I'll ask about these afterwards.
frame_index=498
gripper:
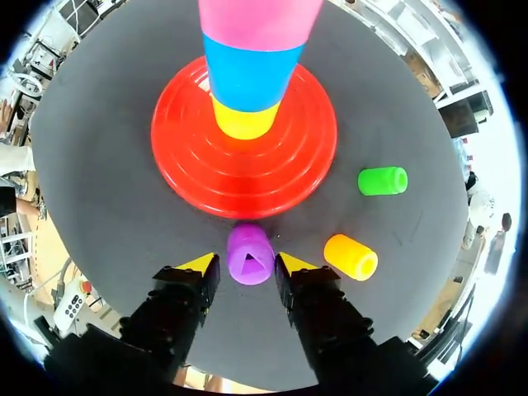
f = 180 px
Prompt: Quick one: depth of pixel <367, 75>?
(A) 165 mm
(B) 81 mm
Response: A

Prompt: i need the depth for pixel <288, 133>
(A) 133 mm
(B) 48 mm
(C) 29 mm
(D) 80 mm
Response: A

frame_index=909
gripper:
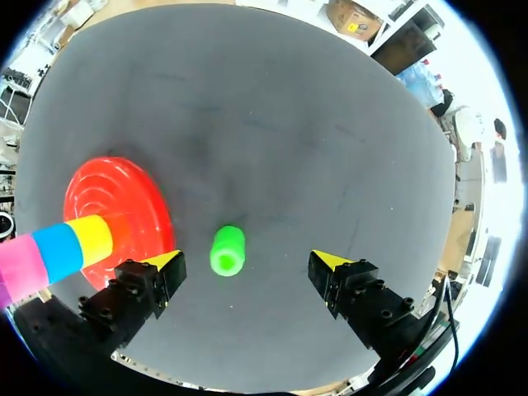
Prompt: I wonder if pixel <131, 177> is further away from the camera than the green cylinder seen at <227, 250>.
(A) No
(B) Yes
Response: B

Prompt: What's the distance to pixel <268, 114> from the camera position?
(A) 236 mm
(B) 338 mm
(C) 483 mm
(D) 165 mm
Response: D

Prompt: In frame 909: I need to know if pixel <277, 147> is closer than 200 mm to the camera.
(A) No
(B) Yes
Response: B

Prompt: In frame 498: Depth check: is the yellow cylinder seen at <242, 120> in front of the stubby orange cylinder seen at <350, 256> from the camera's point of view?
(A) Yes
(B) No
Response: A

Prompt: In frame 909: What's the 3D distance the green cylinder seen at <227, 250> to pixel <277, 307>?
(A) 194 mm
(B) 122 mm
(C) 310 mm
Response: B

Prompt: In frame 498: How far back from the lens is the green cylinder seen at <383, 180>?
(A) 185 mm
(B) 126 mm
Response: B

